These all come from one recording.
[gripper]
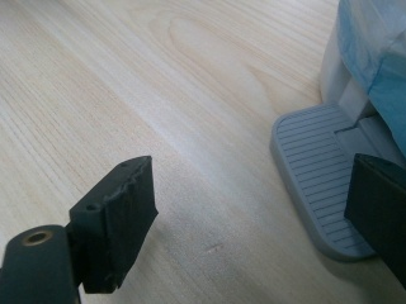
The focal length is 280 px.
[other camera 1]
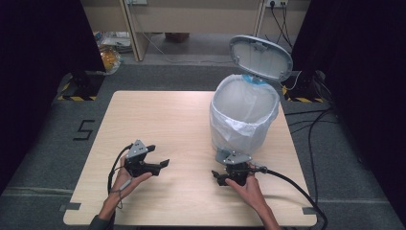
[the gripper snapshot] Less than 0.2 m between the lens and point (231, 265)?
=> Yes.
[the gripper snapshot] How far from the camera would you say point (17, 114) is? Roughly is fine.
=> 0.15 m.
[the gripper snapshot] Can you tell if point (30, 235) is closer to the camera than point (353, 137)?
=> Yes.
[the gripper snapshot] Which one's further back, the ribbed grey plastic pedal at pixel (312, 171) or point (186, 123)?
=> Point (186, 123).
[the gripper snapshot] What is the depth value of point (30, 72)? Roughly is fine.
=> 0.17 m.
